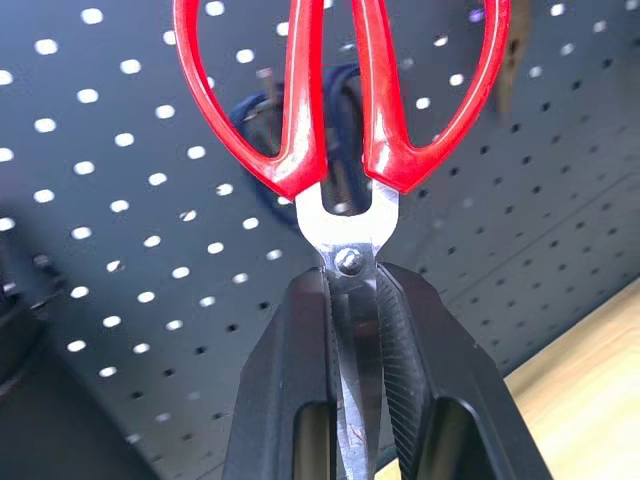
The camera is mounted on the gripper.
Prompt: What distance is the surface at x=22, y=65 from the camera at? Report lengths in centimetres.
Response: I'd estimate 16.4 cm.

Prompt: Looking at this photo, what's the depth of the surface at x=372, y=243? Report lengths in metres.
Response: 0.097 m.

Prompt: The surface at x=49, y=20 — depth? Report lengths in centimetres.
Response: It's roughly 16.0 cm from the lens.

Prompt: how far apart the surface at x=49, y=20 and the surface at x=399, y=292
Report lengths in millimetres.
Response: My estimate is 180 mm.

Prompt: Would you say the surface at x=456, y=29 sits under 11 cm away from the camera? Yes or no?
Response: No

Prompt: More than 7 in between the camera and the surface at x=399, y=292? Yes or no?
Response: No

